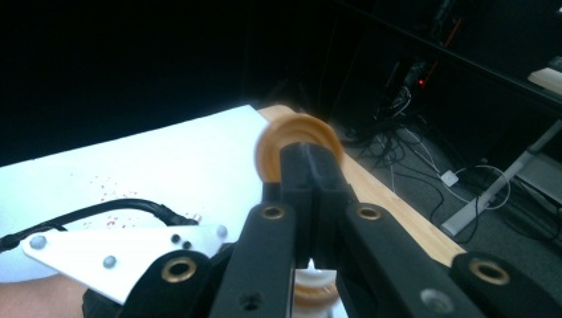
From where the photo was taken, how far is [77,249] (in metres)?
0.117

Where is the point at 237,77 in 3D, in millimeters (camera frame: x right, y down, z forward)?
(-169, -349, 1220)

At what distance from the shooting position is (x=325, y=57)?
4.575ft

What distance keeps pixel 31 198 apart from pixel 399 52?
1.540 m

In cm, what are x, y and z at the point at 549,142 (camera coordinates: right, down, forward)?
(118.9, -7.4, 124.1)

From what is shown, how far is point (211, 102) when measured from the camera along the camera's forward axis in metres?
1.194

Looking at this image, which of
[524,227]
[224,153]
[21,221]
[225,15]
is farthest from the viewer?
[524,227]

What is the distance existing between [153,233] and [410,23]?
5.086 feet

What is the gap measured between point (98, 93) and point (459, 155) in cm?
177.8

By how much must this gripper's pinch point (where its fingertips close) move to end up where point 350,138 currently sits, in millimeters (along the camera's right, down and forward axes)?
(418, -125, 1566)

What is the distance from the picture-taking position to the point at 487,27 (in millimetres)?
1532

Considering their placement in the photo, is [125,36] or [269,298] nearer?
[269,298]

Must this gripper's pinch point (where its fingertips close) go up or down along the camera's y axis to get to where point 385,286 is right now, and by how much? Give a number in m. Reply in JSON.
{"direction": "down", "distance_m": 0.020}

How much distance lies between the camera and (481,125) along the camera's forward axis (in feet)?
4.933

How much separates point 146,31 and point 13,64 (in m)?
0.333

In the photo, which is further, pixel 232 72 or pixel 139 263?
pixel 232 72

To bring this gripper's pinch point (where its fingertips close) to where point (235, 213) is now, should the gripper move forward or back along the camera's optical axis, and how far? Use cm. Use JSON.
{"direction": "forward", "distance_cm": 28.6}

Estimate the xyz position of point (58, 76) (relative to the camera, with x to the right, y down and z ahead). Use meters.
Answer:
(-0.586, -0.223, 0.758)

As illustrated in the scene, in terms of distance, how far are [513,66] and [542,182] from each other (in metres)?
0.600

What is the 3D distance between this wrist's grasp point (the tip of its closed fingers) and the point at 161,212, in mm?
98

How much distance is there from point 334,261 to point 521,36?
6.186 feet

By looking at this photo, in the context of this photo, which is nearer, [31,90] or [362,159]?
[31,90]

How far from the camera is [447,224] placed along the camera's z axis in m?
1.360

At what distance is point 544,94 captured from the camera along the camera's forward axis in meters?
0.768

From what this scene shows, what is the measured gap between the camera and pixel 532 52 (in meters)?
1.374

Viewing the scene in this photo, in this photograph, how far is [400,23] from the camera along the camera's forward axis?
1.317 m

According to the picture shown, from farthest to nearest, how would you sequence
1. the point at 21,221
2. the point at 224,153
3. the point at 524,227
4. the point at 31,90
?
the point at 524,227 > the point at 31,90 > the point at 224,153 > the point at 21,221
